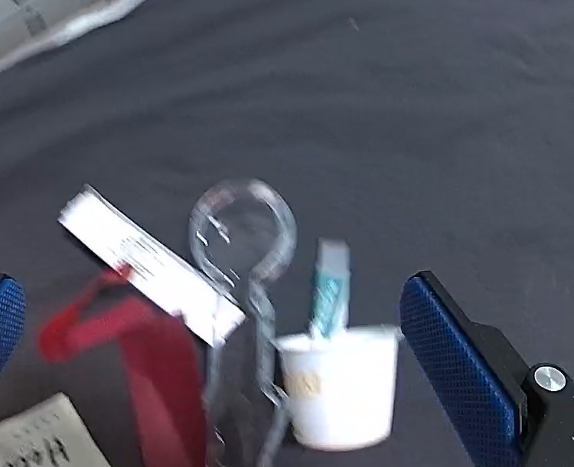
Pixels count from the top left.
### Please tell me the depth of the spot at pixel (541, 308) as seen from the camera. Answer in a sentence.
The camera is separated from the spot at pixel (541, 308) by 309 mm.

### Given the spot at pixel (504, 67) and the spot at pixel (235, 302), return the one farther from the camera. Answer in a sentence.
Of the pair the spot at pixel (504, 67) and the spot at pixel (235, 302), the one farther out is the spot at pixel (504, 67).

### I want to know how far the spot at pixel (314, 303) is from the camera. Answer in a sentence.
From the lens, the spot at pixel (314, 303) is about 296 mm away.

